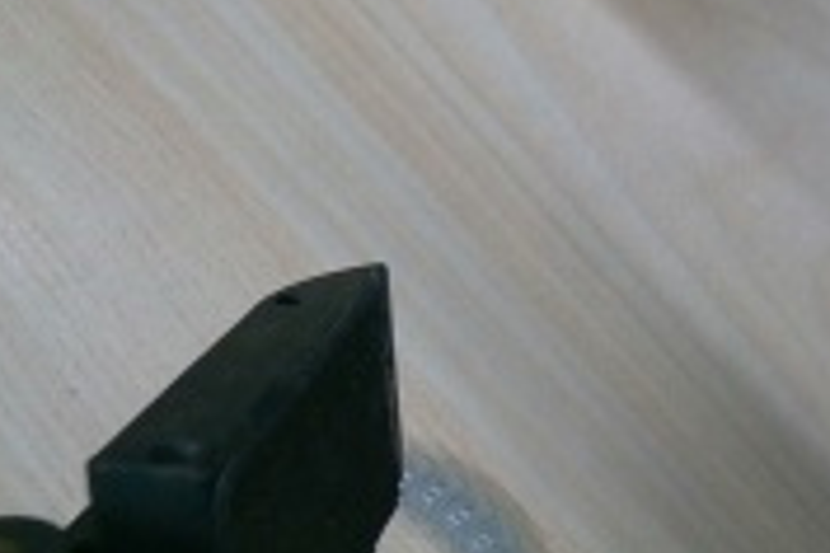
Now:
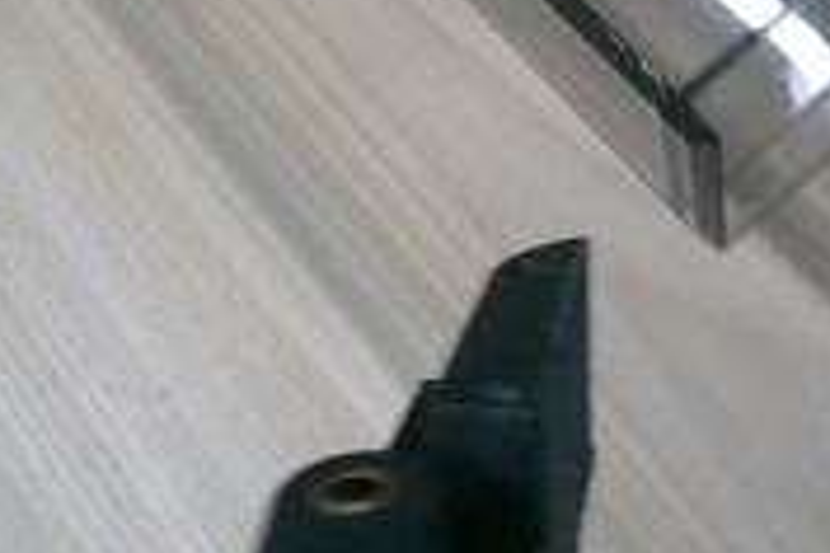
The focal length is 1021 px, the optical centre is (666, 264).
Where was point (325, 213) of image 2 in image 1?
out of view
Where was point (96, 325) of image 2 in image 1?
out of view
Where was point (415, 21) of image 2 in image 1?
out of view
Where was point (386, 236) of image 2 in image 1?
out of view
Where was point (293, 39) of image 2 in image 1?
out of view
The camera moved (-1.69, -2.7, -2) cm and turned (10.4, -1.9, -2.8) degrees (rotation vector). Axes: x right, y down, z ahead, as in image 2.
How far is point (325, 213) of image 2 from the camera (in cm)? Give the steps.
Same point in image 1: out of view, so can't triangulate
Depth ≈ 20.2 cm
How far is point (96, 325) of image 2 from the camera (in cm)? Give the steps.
Same point in image 1: out of view, so can't triangulate
Depth ≈ 19.6 cm
